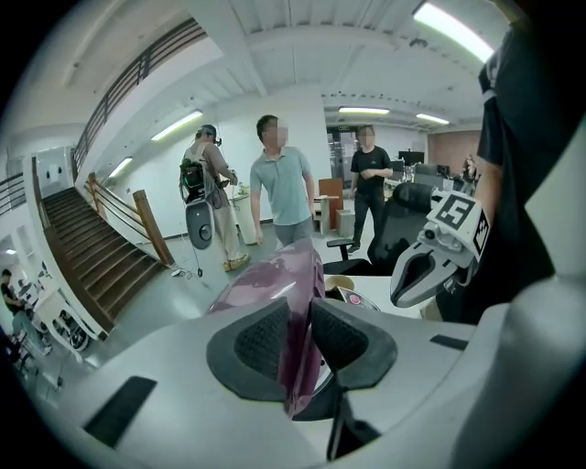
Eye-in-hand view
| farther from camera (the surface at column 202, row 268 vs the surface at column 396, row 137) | The surface at column 396, row 137. |
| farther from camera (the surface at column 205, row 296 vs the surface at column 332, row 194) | The surface at column 332, row 194. |
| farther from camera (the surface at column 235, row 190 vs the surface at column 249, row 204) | The surface at column 235, row 190. |
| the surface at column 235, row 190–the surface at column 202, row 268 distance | 5.2 ft. |
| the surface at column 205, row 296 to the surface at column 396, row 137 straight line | 21.6 ft. |
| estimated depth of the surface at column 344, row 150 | 13.9 ft. |
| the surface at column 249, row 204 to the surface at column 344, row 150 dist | 13.7 ft. |
